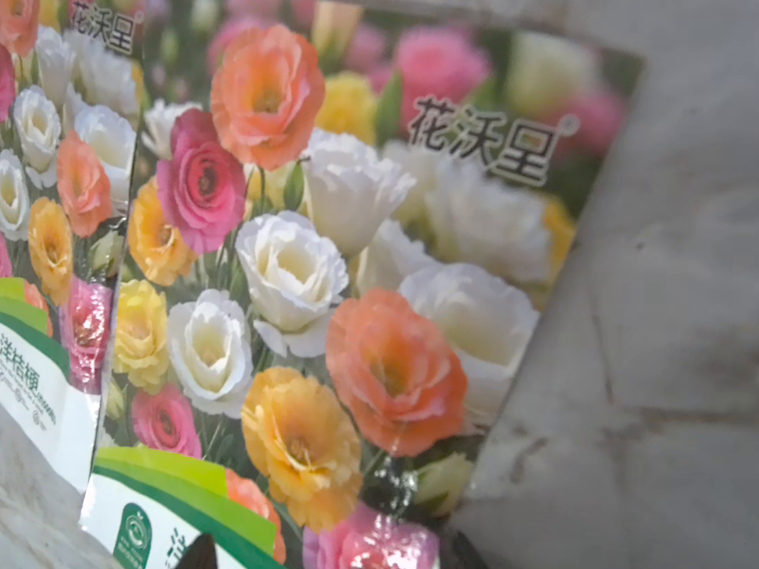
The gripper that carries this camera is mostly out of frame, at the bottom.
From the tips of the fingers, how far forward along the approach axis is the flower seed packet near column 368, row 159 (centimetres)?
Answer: 3.5
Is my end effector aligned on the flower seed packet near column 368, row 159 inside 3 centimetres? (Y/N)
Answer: N
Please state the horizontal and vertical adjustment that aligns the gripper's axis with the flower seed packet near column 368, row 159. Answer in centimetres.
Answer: 0.7 to the right and 6.8 up
